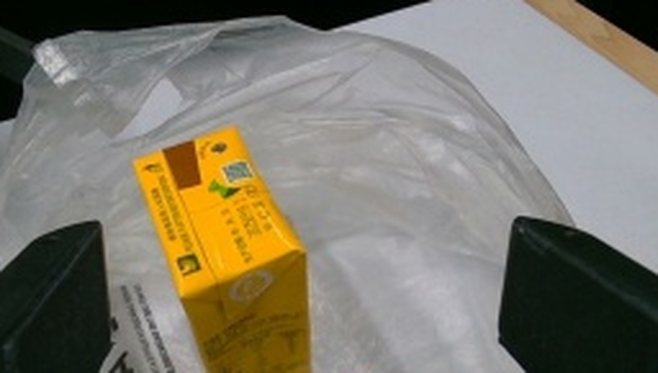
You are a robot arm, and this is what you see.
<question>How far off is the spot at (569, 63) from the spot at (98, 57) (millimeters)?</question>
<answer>Just about 321 mm.</answer>
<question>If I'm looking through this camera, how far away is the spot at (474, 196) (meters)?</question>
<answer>Depth: 0.244 m.</answer>
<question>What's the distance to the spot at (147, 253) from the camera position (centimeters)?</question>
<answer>That's 26.9 cm.</answer>
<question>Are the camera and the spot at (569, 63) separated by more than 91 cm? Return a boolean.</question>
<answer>false</answer>
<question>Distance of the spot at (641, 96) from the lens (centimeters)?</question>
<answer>Around 38.8 cm.</answer>
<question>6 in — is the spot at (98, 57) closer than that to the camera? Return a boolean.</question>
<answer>false</answer>
